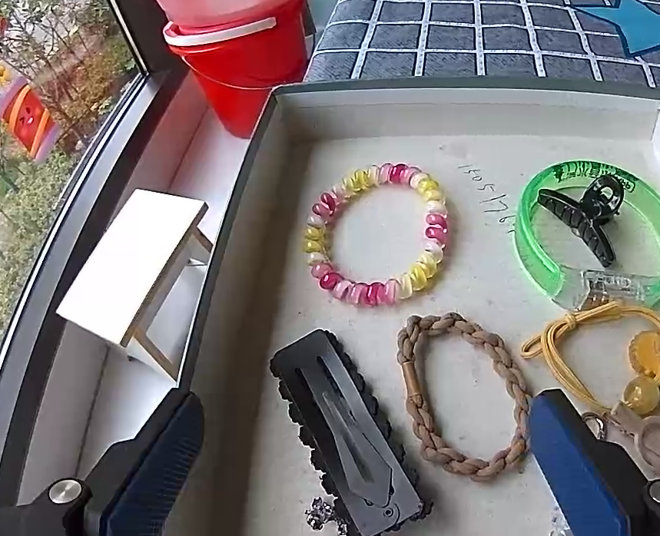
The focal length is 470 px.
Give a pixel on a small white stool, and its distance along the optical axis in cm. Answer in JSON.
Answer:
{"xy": [138, 264], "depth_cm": 73.2}

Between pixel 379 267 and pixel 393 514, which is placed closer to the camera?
pixel 393 514

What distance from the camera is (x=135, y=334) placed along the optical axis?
2.296 ft

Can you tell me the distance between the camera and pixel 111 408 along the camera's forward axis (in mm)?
814

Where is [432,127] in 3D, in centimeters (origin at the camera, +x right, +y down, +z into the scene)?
(5.2, -7.3, 23.4)

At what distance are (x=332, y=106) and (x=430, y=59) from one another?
0.10 m

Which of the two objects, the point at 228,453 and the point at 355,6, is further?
the point at 355,6

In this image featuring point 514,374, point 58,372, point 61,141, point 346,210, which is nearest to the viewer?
point 514,374

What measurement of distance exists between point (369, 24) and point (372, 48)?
0.04 metres

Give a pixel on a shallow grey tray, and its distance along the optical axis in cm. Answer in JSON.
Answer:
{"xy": [469, 103], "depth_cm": 22.0}

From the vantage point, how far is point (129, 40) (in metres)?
1.02

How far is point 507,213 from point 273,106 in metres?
0.12

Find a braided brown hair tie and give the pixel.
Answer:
[498, 352]

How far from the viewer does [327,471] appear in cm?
14.3

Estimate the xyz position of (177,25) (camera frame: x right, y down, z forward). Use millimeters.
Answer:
(-347, -534, 918)

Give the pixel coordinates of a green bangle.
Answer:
(530,233)

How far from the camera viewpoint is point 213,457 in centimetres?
15.4

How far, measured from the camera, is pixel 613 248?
0.18 metres

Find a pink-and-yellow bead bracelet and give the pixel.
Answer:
(380, 226)

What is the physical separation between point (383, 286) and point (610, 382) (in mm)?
95

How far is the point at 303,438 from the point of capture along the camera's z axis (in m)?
0.15

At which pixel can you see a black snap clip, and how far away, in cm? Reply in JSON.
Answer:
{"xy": [346, 433], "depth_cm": 14.9}

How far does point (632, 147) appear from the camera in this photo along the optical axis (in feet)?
0.69
